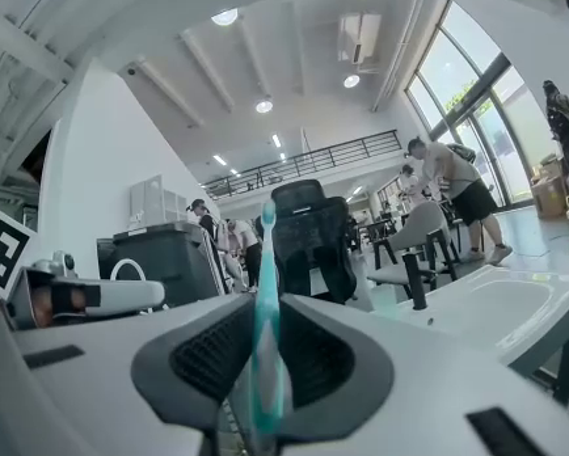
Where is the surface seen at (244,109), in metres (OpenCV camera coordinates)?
(-1.326, -3.960, 5.766)

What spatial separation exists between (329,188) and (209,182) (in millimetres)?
4110

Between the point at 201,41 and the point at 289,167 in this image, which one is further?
the point at 289,167

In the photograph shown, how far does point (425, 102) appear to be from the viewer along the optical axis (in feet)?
13.399

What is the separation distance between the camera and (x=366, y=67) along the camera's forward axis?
170.17 inches

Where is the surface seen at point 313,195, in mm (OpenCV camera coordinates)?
(160, -171, 1044)

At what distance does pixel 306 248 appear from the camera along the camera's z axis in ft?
3.761

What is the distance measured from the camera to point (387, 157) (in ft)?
18.206

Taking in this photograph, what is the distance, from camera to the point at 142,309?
0.516 feet

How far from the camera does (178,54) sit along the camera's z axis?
3267 millimetres

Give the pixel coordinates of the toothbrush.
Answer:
(268, 300)

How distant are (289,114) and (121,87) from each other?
16.774 feet

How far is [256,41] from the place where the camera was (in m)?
3.523

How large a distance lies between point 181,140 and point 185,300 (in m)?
6.796

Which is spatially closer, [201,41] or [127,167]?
[127,167]

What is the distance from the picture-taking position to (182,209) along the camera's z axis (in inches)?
115.14

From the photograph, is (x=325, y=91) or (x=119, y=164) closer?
(x=119, y=164)

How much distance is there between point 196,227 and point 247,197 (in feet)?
15.936
